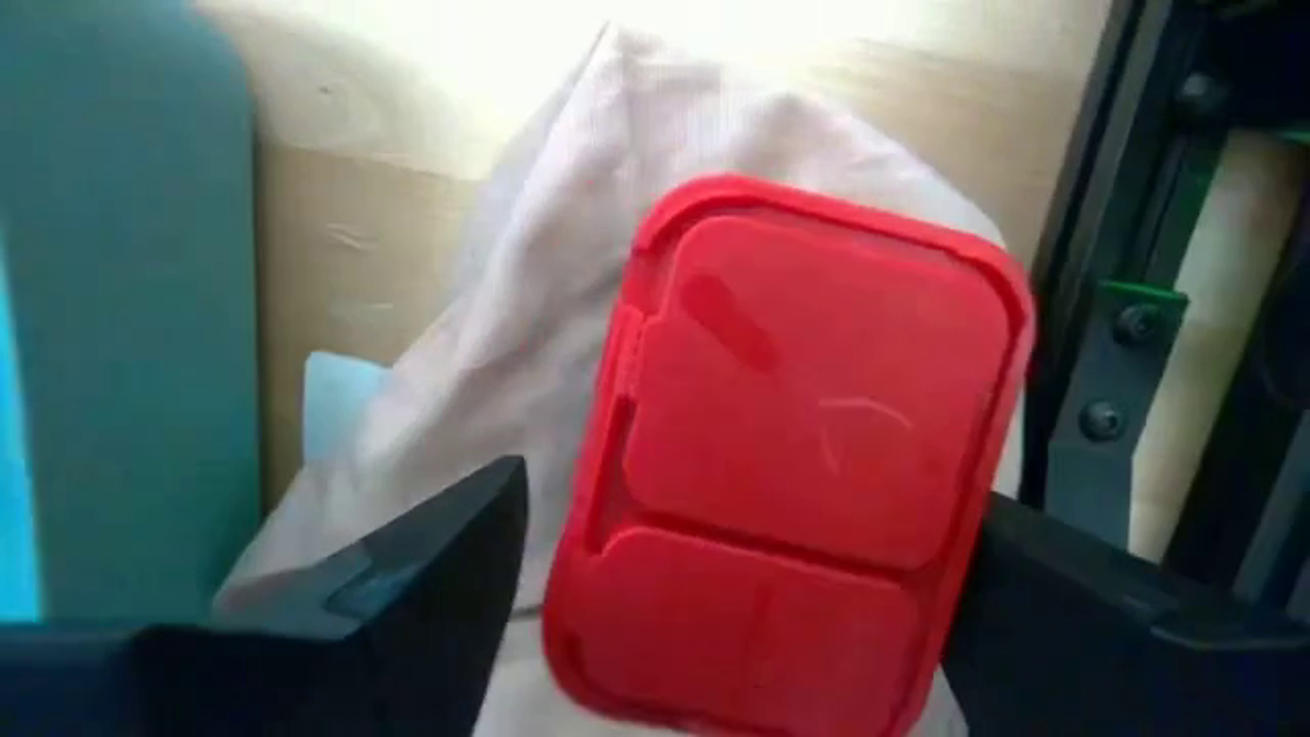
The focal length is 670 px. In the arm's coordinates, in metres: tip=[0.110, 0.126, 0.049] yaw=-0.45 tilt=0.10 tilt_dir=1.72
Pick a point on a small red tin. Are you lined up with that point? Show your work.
Small red tin: at (799, 451)
Where the gripper would land: (720, 484)
Gap right in the image ≈ 0.008 m
Gap up in the image ≈ 0.017 m
Image right, in the arm's axes = (cos(yaw), sin(yaw)) = (cos(-0.45), sin(-0.45)) = (0.900, -0.435)
Image up, in the arm's axes = (-sin(yaw), cos(yaw)) = (0.435, 0.900)
Move = gap right * image right + gap up * image up = 0.008 * (0.900, -0.435) + 0.017 * (0.435, 0.900) = (0.015, 0.012) m
New position = tip + move = (0.110, 0.126) + (0.015, 0.012) = (0.125, 0.138) m
Length of the move = sqrt(0.015^2 + 0.012^2) = 0.019 m
Lined up (within 0.02 m)? 0.019 < 0.02, so yes
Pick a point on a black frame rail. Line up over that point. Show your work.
Black frame rail: at (1147, 246)
Where the gripper would land: (720, 484)
Gap right in the image ≈ 0.090 m
Gap up in the image ≈ 0.036 m
Image right, in the arm's axes = (cos(yaw), sin(yaw)) = (cos(-0.45), sin(-0.45)) = (0.900, -0.435)
Image up, in the arm's axes = (-sin(yaw), cos(yaw)) = (0.435, 0.900)
Move = gap right * image right + gap up * image up = 0.090 * (0.900, -0.435) + 0.036 * (0.435, 0.900) = (0.097, -0.007) m
New position = tip + move = (0.110, 0.126) + (0.097, -0.007) = (0.207, 0.119) m
Length of the move = sqrt(0.097^2 + (-0.007)^2) = 0.097 m
Lined up already (within 0.02 m)? 0.097 >= 0.02, so no
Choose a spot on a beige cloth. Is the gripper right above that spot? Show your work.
Beige cloth: at (555, 228)
Where the gripper would land: (720, 484)
Gap right in the image ≈ -0.036 m
Gap up in the image ≈ 0.038 m
Image right, in the arm's axes = (cos(yaw), sin(yaw)) = (cos(-0.45), sin(-0.45)) = (0.900, -0.435)
Image up, in the arm's axes = (-sin(yaw), cos(yaw)) = (0.435, 0.900)
Move = gap right * image right + gap up * image up = -0.036 * (0.900, -0.435) + 0.038 * (0.435, 0.900) = (-0.016, 0.050) m
New position = tip + move = (0.110, 0.126) + (-0.016, 0.050) = (0.094, 0.176) m
Length of the move = sqrt((-0.016)^2 + 0.050^2) = 0.052 m
Lined up (within 0.02 m)? 0.052 >= 0.02, so no
